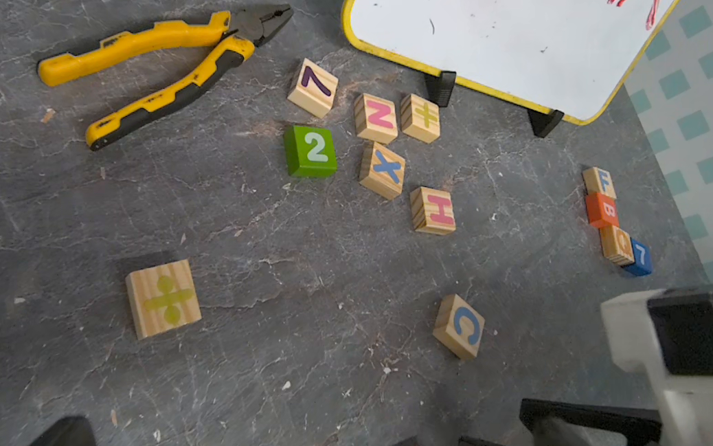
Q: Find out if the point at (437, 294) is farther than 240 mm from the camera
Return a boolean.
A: true
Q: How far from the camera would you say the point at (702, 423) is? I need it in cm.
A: about 21.6 cm
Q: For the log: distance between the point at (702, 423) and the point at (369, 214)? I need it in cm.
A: about 19.8 cm
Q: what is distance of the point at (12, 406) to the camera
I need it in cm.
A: about 18.5 cm
